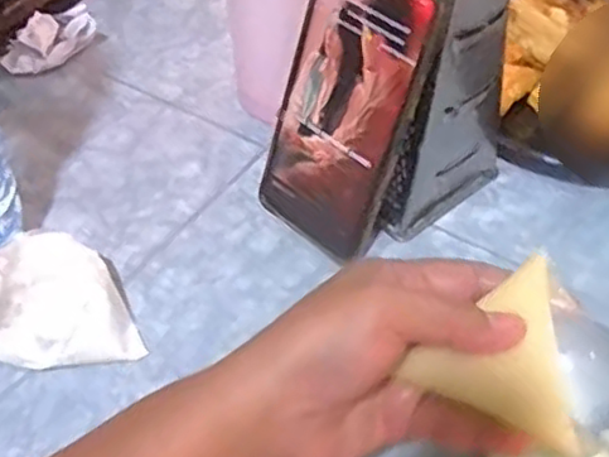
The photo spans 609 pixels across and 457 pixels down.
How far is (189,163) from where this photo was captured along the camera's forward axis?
51.4 centimetres

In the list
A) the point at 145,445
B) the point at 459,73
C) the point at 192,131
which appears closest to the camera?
the point at 145,445

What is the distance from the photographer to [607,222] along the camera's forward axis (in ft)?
1.59

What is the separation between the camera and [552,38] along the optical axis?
1.770ft

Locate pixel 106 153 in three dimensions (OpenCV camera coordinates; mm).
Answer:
(-129, -49, 520)

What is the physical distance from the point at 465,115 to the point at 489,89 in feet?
0.07

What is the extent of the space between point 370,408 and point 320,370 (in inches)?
1.47

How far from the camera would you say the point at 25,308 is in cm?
40.7

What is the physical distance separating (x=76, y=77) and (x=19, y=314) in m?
0.22

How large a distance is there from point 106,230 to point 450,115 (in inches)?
8.26

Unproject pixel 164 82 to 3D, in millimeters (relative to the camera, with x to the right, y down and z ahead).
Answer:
(-99, -102, 559)

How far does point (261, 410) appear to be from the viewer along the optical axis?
1.003 feet

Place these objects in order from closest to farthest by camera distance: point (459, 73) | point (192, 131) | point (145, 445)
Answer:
1. point (145, 445)
2. point (459, 73)
3. point (192, 131)

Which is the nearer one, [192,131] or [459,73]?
[459,73]

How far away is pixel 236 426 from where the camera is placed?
0.31 metres

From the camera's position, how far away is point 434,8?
37.3 centimetres

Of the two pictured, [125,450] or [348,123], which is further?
[348,123]

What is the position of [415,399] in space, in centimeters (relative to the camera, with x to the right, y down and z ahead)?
(4.5, 7.0, 33.5)

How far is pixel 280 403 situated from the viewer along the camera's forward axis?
305 mm

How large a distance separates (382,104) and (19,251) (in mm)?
204

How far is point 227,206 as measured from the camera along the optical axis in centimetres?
49.2

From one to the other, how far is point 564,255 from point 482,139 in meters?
0.08
